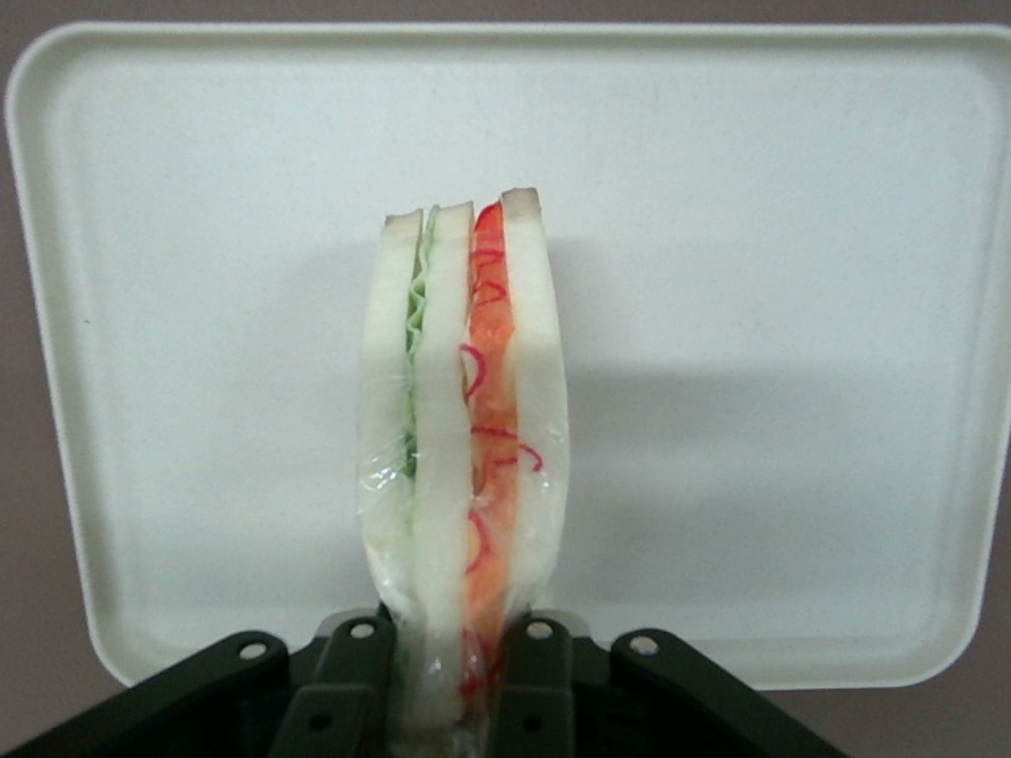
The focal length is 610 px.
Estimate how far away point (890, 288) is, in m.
0.24
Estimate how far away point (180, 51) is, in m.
0.22
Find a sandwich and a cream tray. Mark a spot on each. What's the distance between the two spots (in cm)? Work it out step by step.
Sandwich: at (458, 474), depth ≈ 13.0 cm
Cream tray: at (190, 237), depth ≈ 23.3 cm
Difference in the image plane ≈ 13.5 cm
Depth difference = 23.3 − 13.0 = 10.3 cm
Straight-line distance = √(difference in the image plane² + depth difference²) = √(13.5² + 10.3²) = 17.0 cm
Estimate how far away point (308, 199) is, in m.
0.23
